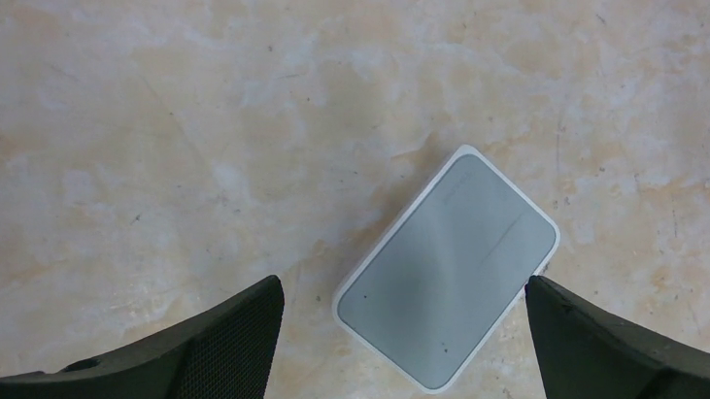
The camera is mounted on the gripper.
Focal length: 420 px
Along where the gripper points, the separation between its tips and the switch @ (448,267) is 3.2 cm.
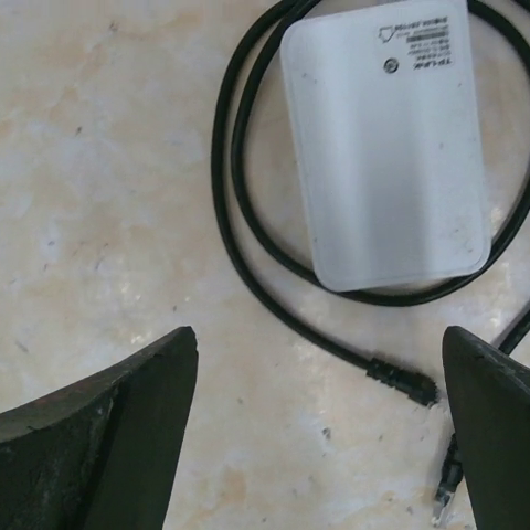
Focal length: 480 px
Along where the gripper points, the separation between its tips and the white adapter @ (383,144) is 7.3 cm.
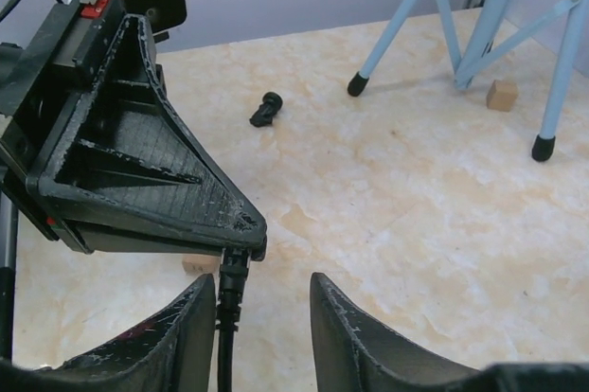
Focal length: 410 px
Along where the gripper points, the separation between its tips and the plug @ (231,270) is 0.8 cm.
